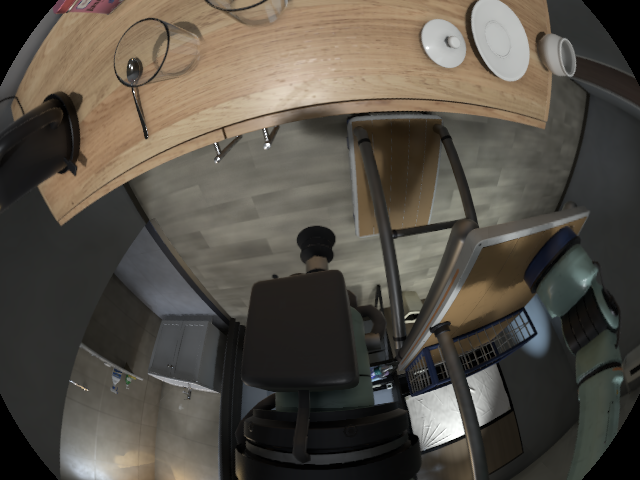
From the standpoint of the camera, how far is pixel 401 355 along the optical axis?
64.8 centimetres

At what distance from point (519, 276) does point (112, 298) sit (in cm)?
301.2

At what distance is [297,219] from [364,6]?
124.7cm

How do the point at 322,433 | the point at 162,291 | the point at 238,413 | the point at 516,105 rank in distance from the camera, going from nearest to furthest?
the point at 322,433
the point at 516,105
the point at 238,413
the point at 162,291

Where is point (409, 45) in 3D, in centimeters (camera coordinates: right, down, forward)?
(12.0, -26.1, 18.4)

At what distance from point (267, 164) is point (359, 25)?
100.5 centimetres

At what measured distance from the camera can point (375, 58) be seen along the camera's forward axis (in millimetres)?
201

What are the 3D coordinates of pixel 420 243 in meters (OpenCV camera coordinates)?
(0.816, 0.028, 1.607)

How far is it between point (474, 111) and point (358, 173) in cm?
80.3

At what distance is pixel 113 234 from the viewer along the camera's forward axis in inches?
34.83

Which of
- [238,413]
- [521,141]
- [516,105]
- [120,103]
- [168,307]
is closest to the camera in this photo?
[120,103]

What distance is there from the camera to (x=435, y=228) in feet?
2.507

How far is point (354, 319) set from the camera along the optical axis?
83 mm

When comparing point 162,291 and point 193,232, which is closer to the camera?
point 193,232

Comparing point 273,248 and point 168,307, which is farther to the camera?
point 168,307

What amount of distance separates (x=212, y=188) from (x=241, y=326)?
1.693 m

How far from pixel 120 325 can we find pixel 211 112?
2.692 metres

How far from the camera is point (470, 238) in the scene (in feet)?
0.798

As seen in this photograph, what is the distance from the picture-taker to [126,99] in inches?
7.10

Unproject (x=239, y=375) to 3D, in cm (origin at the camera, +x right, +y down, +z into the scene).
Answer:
(-82.6, 139.0, 178.4)

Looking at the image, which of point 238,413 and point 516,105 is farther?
point 238,413

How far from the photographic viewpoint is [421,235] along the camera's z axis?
154.9 cm

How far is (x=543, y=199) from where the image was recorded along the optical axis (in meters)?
1.357
